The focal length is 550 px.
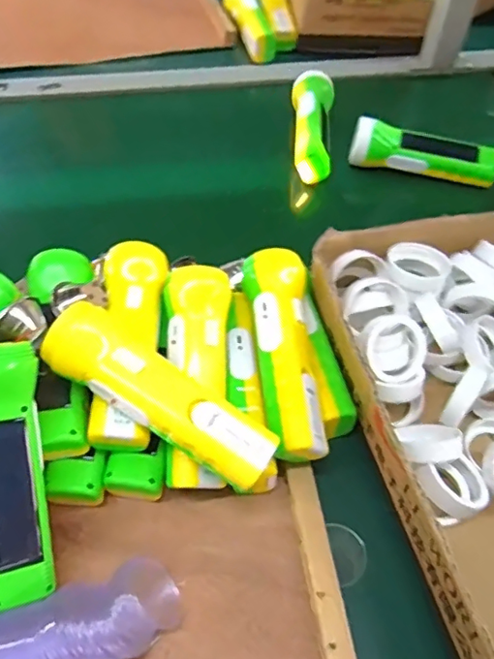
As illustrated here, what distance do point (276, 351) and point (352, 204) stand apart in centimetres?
37.5

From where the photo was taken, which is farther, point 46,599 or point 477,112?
point 477,112

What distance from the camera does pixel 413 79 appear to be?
853 millimetres

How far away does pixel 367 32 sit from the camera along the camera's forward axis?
84.1cm

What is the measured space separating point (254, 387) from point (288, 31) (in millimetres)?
639

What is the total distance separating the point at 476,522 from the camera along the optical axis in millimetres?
421

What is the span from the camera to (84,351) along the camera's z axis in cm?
35.6

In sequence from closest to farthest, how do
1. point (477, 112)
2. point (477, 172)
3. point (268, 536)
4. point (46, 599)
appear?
point (46, 599) < point (268, 536) < point (477, 172) < point (477, 112)

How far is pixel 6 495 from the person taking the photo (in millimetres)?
333

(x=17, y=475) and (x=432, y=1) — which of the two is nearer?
(x=17, y=475)

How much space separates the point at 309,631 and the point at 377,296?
25.4cm

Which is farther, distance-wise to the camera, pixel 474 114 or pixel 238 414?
pixel 474 114

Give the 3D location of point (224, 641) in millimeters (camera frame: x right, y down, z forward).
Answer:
(-15, 203, 348)

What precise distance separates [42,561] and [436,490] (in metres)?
0.27

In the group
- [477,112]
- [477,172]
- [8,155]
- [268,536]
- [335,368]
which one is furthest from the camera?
[477,112]

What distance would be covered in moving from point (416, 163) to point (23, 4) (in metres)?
0.72

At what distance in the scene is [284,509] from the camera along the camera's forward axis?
403 millimetres

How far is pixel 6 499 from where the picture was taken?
33.3 centimetres

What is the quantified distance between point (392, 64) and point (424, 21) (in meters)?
0.07

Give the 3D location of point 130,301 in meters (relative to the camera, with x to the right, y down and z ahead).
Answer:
(-0.089, -0.020, 0.419)

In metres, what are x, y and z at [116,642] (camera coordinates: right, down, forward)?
(-0.080, 0.192, 0.326)

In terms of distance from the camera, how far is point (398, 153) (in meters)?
0.66

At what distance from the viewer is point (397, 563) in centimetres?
39.6
